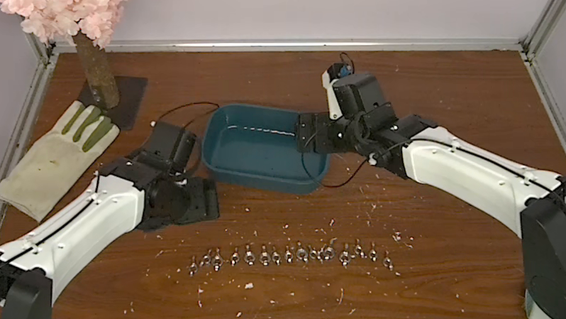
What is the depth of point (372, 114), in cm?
71.4
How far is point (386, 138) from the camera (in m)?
0.667
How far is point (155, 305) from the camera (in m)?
0.859
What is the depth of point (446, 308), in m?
0.852
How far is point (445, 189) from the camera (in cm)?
61.7
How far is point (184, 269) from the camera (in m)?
0.896
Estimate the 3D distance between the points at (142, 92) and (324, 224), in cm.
49.7
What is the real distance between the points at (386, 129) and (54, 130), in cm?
72.1
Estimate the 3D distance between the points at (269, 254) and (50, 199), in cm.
43.1
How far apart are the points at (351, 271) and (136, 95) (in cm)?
58.6
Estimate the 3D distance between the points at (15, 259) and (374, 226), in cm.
64.9
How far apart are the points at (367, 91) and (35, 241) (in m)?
0.449
